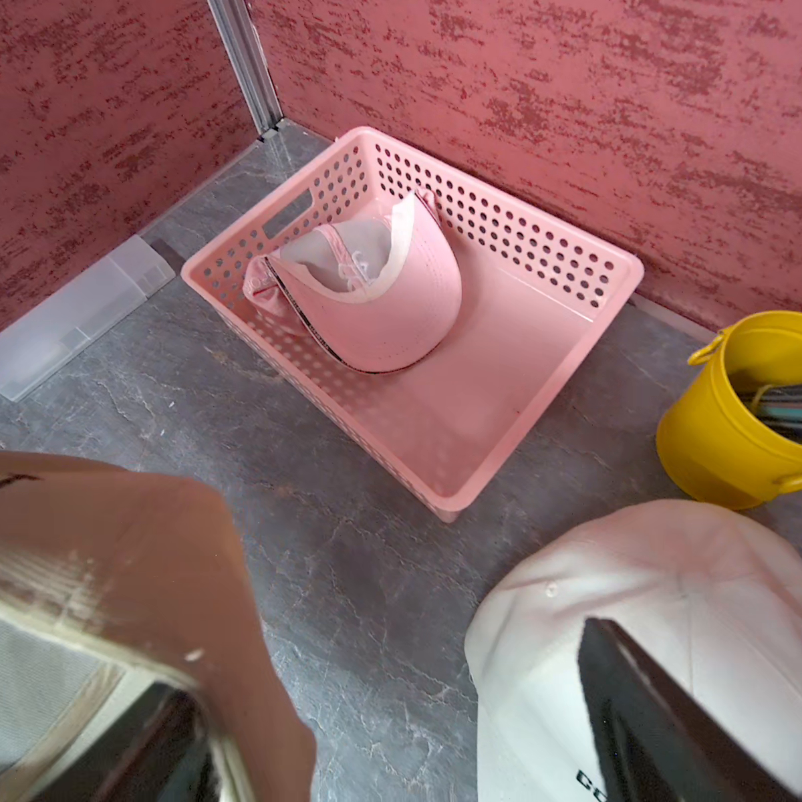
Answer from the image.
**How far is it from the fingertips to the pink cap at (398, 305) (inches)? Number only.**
15.1

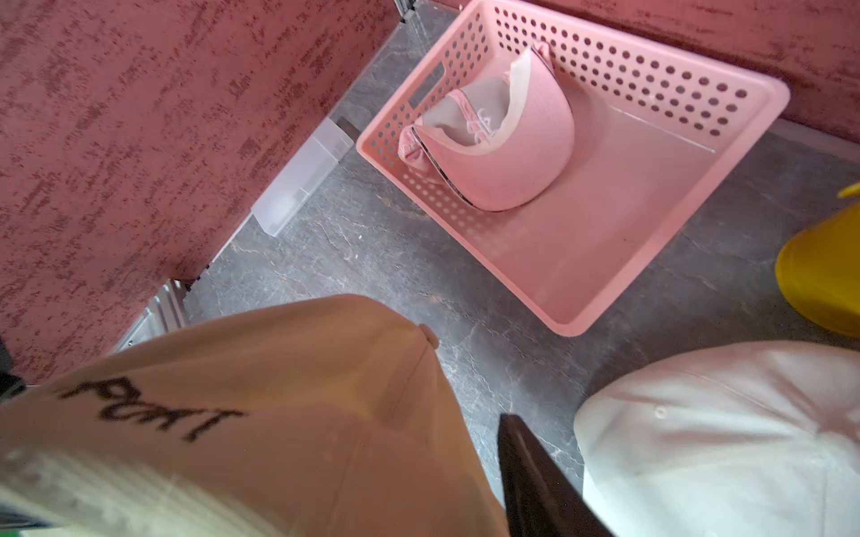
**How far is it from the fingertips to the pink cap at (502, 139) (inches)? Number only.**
14.4

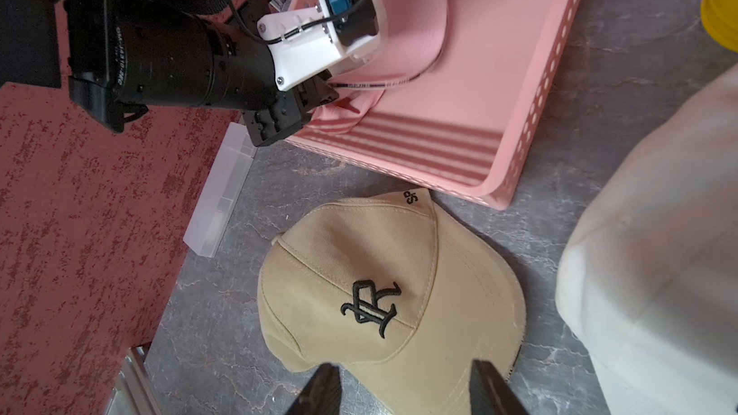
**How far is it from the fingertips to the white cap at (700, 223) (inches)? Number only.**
5.1

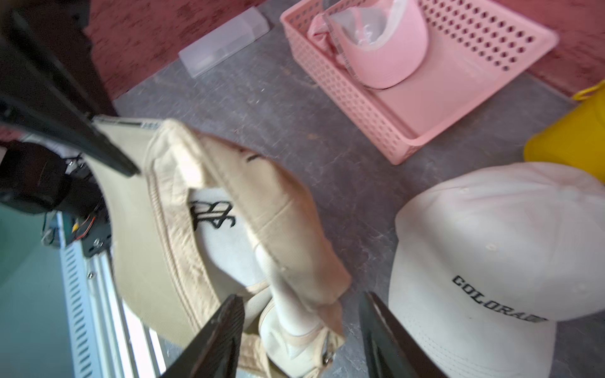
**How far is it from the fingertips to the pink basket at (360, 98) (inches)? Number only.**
11.3

